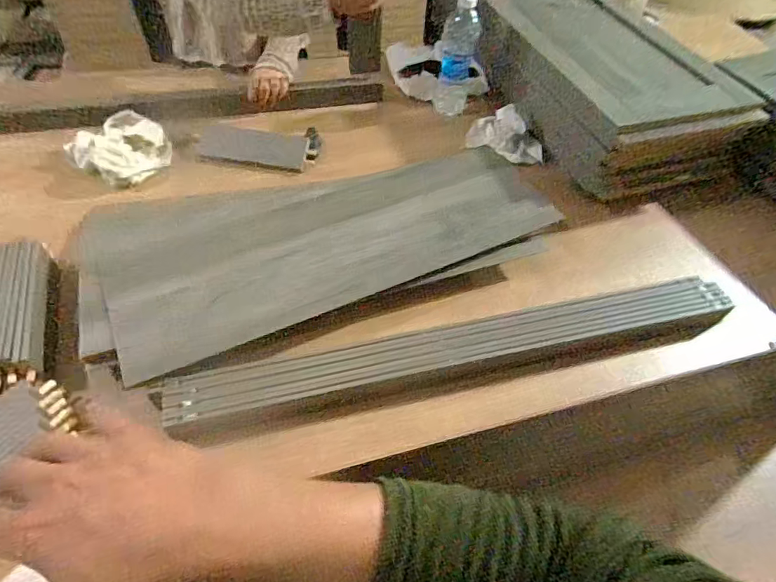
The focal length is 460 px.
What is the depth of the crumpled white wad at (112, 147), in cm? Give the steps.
Edges: (76, 167), (163, 126)
Actual size ≈ 17.4 cm
Size in the image = √((163 - 76)² + (167 - 126)²) = 96 px
Depth = focal length × actual size / size in the image = 460 × 17.4 / 96 = 83.4 cm
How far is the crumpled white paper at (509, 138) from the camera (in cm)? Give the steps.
Edges: (465, 145), (542, 146)
Actual size ≈ 15.1 cm
Size in the image = √((542 - 465)² + (146 - 145)²) = 77 px
Depth = focal length × actual size / size in the image = 460 × 15.1 / 77 = 90.2 cm
